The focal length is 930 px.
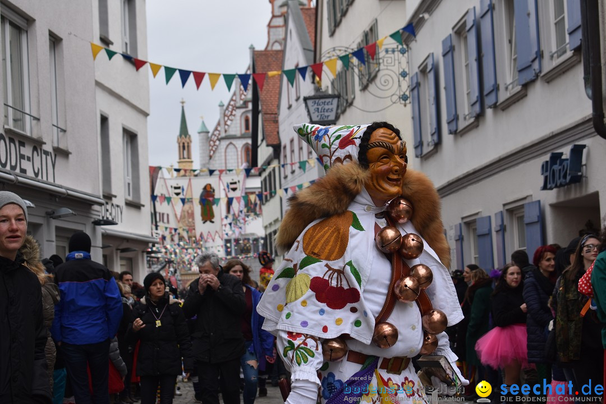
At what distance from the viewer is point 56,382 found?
8930 millimetres

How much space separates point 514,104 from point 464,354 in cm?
352

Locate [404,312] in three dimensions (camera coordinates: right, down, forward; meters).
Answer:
(0.48, 0.53, 4.46)

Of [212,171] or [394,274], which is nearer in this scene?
[394,274]

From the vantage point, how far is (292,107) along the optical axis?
4094 cm

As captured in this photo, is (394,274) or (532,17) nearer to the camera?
(394,274)

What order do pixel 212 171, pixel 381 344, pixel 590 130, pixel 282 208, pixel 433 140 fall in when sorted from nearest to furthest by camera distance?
pixel 381 344, pixel 590 130, pixel 433 140, pixel 212 171, pixel 282 208

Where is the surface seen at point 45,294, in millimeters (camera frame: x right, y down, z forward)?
(-2127, 763, 7723)

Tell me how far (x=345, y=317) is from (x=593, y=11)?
663cm

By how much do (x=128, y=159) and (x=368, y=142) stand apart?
56.7 feet

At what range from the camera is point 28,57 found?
45.6ft

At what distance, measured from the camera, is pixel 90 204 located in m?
16.6

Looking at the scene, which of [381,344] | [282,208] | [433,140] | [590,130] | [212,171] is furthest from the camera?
[282,208]

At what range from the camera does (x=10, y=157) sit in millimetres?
12734

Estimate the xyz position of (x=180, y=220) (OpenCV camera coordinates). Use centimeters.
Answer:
(-996, 149, 7625)

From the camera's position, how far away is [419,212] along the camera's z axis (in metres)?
4.79

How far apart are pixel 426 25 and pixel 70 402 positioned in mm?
10933

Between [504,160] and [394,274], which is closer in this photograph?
[394,274]

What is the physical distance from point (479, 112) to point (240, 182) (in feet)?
151

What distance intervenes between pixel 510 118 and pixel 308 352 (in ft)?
31.4

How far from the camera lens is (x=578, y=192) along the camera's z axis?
35.0 feet

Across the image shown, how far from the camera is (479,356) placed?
10930 millimetres

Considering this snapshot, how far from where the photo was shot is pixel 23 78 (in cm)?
1380
